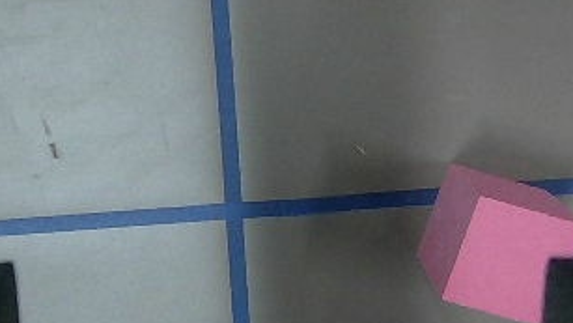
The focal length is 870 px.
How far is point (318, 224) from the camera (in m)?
0.51
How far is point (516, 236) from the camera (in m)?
0.45
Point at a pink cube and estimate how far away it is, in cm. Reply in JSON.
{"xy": [493, 236], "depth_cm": 44.5}
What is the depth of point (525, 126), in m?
0.50
